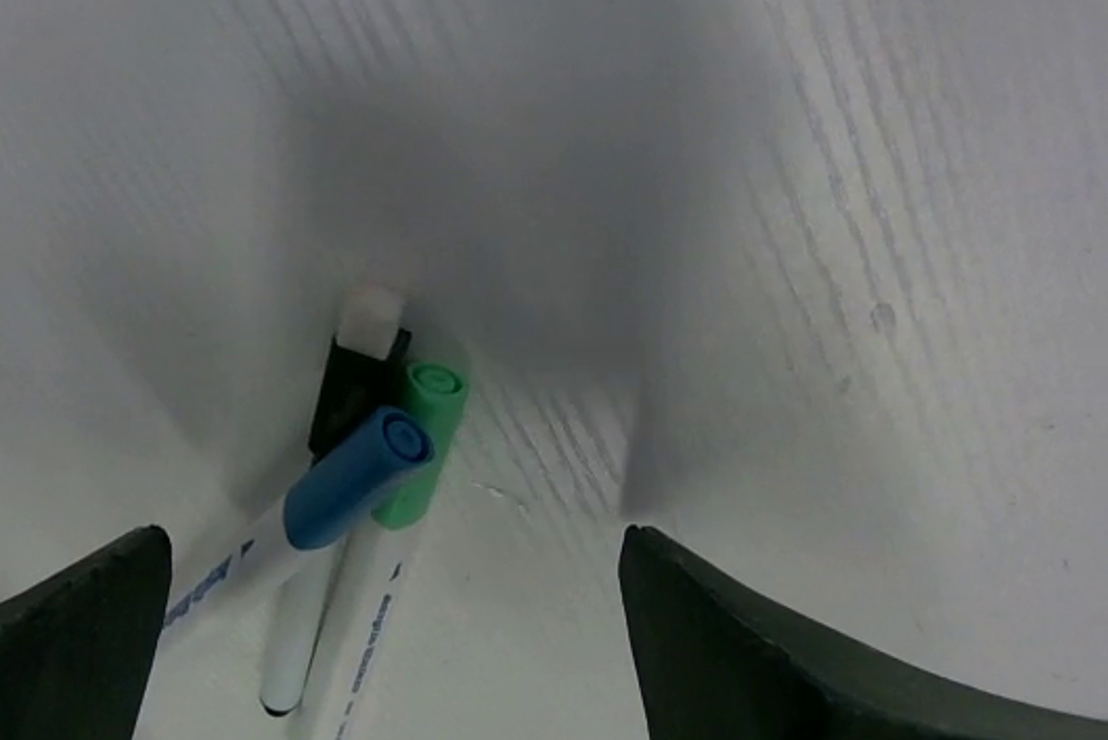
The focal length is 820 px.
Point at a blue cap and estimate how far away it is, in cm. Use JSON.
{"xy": [359, 474], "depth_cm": 13.2}
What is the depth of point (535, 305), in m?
0.138
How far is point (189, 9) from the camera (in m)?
0.123
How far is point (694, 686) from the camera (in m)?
0.112
